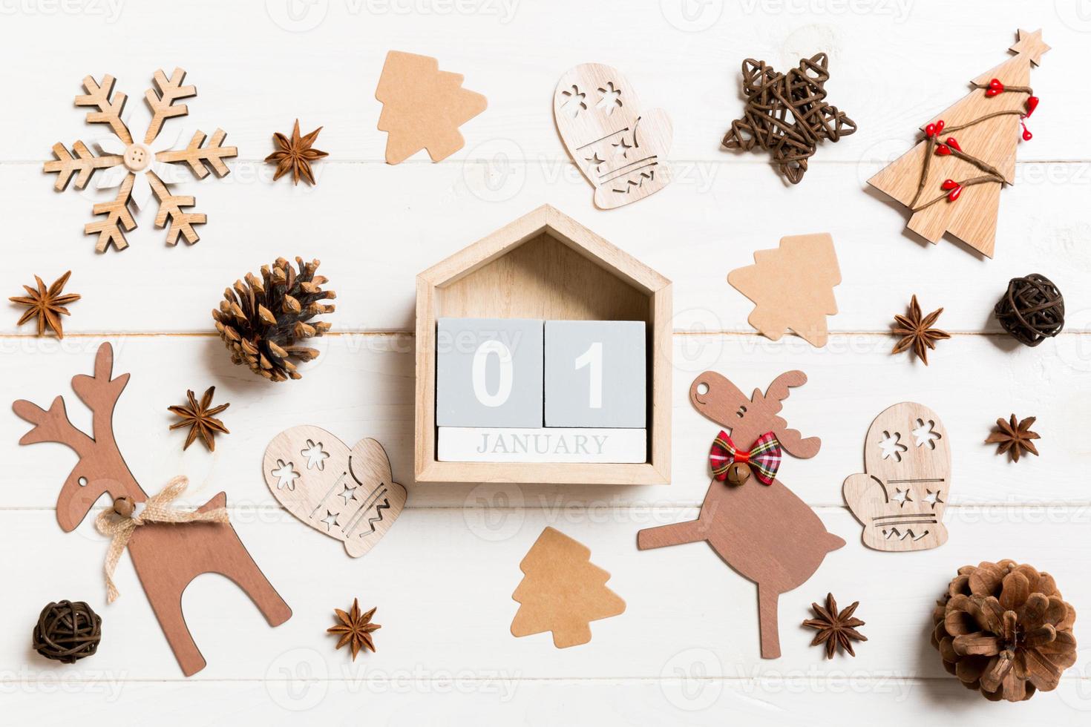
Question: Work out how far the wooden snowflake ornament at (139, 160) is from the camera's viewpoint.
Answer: 19.6 in

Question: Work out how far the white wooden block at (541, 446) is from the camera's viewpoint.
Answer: 18.0 in

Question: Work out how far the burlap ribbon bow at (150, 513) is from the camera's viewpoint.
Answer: 19.3 in

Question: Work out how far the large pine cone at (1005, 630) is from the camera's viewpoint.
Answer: 18.5 in

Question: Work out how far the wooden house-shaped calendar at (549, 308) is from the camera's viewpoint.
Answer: 19.5 in

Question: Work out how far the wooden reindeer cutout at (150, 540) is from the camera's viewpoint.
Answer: 19.5 in

